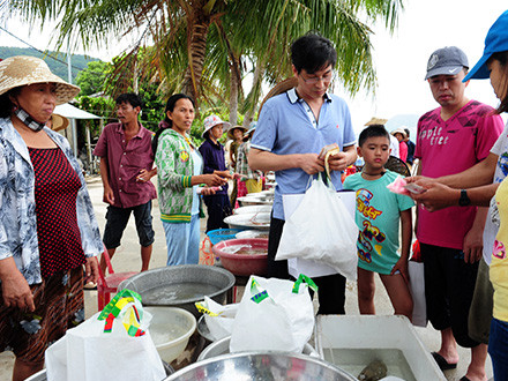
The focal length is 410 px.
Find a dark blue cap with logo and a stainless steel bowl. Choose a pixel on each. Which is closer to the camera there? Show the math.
Dark blue cap with logo: pixel (446, 61), depth ≈ 205.6 cm
Stainless steel bowl: pixel (261, 371), depth ≈ 121.7 cm
Depths: 121.7 < 205.6
Answer: stainless steel bowl
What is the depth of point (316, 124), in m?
1.935
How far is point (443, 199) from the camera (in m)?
1.767
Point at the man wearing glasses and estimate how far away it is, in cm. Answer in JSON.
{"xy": [301, 151], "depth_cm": 190.9}
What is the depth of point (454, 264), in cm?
208.8
